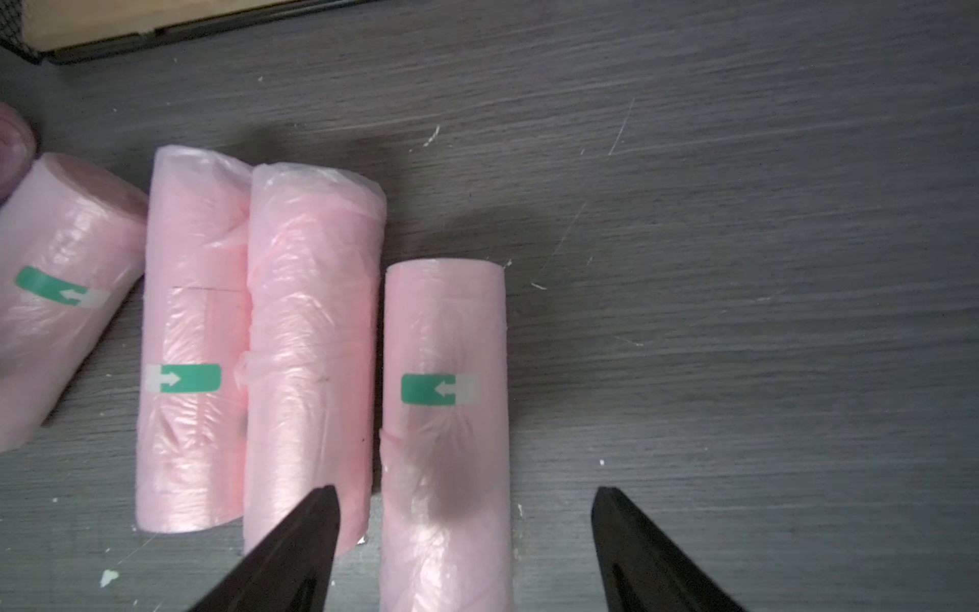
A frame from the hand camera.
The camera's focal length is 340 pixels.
| the label at column 426, row 389 offset from the fingertips along pointing direction | 1.2 inches |
| wrist frame vert delta from the gripper axis to the pale pink roll at column 446, row 553 | 1.2 inches down |
| the label at column 426, row 389 offset left or right of the gripper | 0.6 inches left |
| the pale pink roll at column 446, row 553 left/right from fingers | 0.3 inches left |
| vertical aim offset for the label at column 426, row 389, gripper frame | 0.5 inches up |
